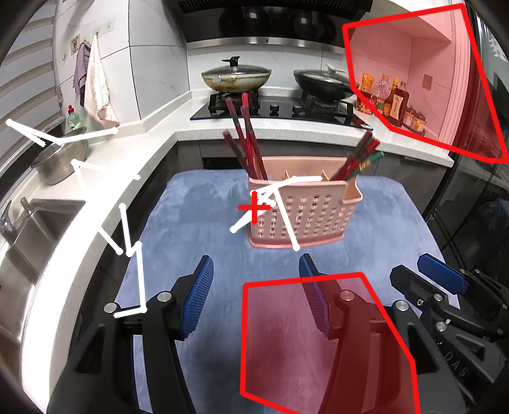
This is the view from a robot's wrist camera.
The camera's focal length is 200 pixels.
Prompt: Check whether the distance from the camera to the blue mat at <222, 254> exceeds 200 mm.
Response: yep

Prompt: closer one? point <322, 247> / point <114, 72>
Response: point <322, 247>

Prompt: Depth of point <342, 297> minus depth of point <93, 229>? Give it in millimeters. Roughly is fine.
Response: around -210 mm

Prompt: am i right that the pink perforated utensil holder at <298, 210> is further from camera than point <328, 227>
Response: nope

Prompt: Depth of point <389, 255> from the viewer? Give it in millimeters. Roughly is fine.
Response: around 319 mm

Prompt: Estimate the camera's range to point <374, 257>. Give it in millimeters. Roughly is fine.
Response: around 320 mm

